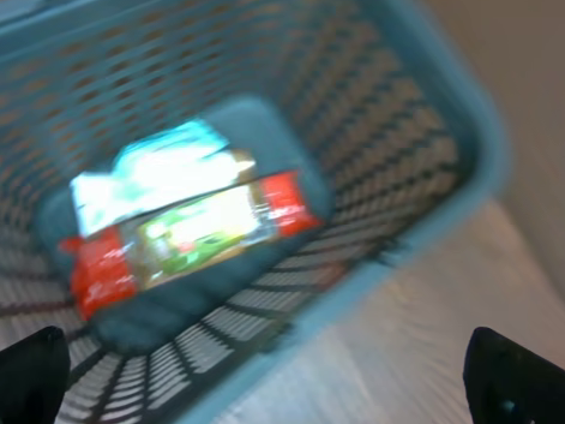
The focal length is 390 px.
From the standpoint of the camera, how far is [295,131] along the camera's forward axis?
55.6 cm

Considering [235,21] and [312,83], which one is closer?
[235,21]

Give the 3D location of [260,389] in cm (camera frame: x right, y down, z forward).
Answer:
(-2.8, 22.9, 50.1)

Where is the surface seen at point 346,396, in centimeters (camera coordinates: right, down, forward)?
(8.5, 25.0, 53.0)

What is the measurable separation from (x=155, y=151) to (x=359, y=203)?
0.26m

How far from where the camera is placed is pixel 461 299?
620 millimetres

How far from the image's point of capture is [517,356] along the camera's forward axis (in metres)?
0.08

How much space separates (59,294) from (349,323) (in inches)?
14.74

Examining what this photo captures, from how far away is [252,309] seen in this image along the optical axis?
14.13 inches

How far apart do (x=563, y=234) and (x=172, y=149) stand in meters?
0.61

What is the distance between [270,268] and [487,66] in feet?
1.50

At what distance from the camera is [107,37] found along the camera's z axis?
0.31 meters

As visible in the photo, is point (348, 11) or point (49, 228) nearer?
point (348, 11)

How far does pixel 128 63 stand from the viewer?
13.92 inches

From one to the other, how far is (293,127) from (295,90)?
0.193 feet

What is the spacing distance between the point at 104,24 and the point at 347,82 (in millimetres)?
254

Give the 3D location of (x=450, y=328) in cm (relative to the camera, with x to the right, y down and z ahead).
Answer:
(25.3, 17.6, 60.2)

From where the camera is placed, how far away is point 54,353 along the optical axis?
81 mm

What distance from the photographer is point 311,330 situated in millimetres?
260

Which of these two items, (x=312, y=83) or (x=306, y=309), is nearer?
(x=306, y=309)

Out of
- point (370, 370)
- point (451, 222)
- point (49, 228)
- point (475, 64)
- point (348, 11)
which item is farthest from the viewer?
point (475, 64)

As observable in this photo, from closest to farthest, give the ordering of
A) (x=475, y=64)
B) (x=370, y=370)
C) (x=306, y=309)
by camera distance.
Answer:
(x=306, y=309)
(x=370, y=370)
(x=475, y=64)

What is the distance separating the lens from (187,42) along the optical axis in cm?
38.4
